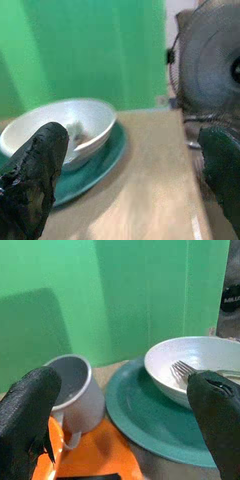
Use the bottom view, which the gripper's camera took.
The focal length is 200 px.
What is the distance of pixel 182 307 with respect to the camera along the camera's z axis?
1.394 ft

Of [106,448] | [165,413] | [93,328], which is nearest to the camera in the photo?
[106,448]

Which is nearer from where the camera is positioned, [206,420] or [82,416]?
[206,420]

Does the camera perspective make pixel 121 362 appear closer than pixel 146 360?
No

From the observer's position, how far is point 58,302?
0.354m

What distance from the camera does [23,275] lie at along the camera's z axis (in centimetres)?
32.1

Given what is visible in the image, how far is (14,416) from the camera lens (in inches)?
2.34

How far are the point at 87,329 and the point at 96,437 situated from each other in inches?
8.16

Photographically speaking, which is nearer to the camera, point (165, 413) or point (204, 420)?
point (204, 420)

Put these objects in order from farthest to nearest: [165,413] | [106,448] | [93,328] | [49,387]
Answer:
1. [93,328]
2. [165,413]
3. [106,448]
4. [49,387]

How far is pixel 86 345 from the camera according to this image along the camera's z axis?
15.98 inches

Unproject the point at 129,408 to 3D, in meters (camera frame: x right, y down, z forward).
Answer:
(0.013, 0.071, 0.298)

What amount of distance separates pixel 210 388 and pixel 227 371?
9.75 inches

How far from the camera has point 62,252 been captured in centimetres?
32.1

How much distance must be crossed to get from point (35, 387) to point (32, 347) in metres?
0.336

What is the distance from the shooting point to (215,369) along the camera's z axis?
32.6 centimetres

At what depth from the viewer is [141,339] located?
0.432 meters

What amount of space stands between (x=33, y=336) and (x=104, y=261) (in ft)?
0.606

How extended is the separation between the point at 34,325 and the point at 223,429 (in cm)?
35.6

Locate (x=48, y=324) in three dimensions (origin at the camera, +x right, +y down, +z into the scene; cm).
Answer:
(-13.1, -6.6, 36.7)

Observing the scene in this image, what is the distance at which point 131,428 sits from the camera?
0.257 meters

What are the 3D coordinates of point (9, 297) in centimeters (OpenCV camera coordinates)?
(-18.5, -10.5, 32.9)
